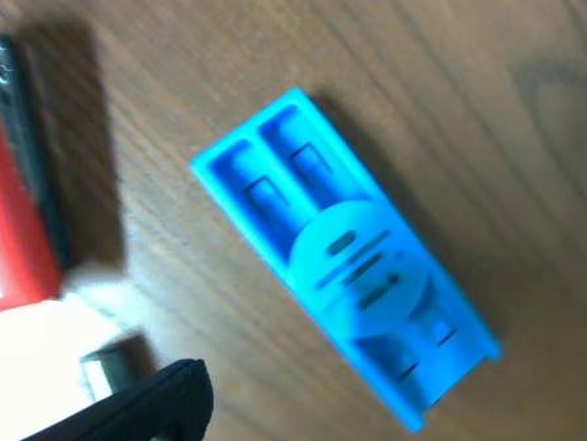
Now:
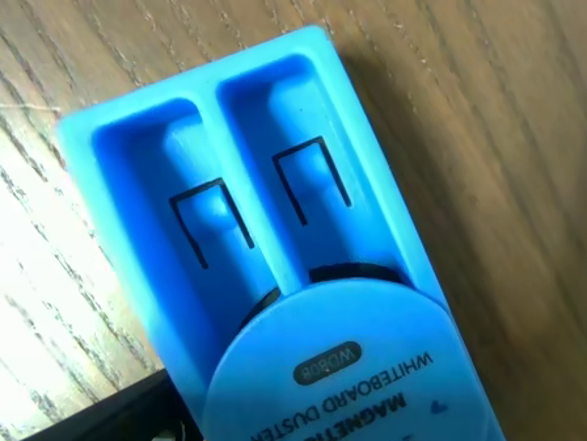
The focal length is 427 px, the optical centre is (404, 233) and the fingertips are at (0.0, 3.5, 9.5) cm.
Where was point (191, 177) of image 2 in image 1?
[250, 178]
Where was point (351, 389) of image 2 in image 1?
[356, 253]
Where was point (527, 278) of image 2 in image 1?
[445, 196]
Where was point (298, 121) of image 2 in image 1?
[296, 137]
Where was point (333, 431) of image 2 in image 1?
[352, 275]
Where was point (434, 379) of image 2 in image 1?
[393, 242]
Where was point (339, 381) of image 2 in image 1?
[349, 251]
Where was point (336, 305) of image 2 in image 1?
[337, 215]
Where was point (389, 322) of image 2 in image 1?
[364, 218]
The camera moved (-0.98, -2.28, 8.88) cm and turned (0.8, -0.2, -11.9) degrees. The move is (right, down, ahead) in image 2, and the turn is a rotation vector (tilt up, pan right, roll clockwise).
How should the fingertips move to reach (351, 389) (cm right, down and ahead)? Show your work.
Match in image 1: (356, 253)
Lens distortion: small
With the camera's turn undone = (356, 253) rotated by (-0.8, 0.2, 11.9) degrees = (354, 249)
Disparity in y = 249 - 389 = -140 px
Pixels from centre = 249 - 233 = 16 px
Depth = (focal length * move down - pixels from centre * move ahead) / disparity = (427 * (-2.28) - 16 * 8.88) / (-140) = (-973.56 - 142.08) / (-140) = -1115.64 / (-140) = 8.0 cm
Right of the camera = (x - centre x) * depth / focal length = (351 - 404) * 8.0 / 427 = -1.0 cm
Down from the camera = (y - centre y) * depth / focal length = (389 - 233) * 8.0 / 427 = 2.9 cm
Offset = (right, down, depth) - fingertips = (-1.0, 2.9, 8.0) - (0.0, 3.5, 9.5) = (-1.0, -0.6, -1.5) cm
Between the fingers? maybe
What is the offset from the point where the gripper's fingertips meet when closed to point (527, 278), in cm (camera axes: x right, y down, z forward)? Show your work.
Match in image 1: (445, 196)
Lens distortion: small
With the camera's turn undone = (445, 196) rotated by (-0.8, 0.2, 11.9) degrees = (453, 211)
Disparity in x = 453 - 527 = -74 px
Pixels from centre = 453 - 404 = 49 px
Depth = (focal length * move right - pixels from centre * move ahead) / disparity = (427 * (-0.98) - 49 * 8.88) / (-74) = (-418.46 - 435.12) / (-74) = -853.58 / (-74) = 11.5 cm
Right of the camera = (x - centre x) * depth / focal length = (527 - 404) * 11.5 / 427 = 3.3 cm
Down from the camera = (y - centre y) * depth / focal length = (278 - 233) * 11.5 / 427 = 1.2 cm
Offset = (right, down, depth) - fingertips = (3.3, 1.2, 11.5) - (0.0, 3.5, 9.5) = (3.3, -2.3, 2.0) cm
Between the fingers? no
